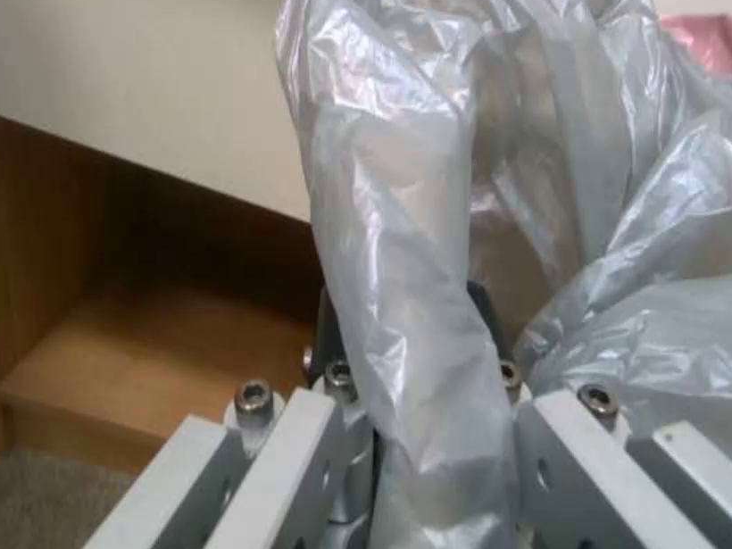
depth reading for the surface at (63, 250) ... 18 inches
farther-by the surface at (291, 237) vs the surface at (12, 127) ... 12 inches
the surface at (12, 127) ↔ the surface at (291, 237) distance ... 14 inches
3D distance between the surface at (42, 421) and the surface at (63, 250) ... 5 inches
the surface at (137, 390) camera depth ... 17 inches
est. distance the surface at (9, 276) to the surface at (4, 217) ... 2 inches
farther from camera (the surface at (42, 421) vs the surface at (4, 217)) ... the surface at (42, 421)
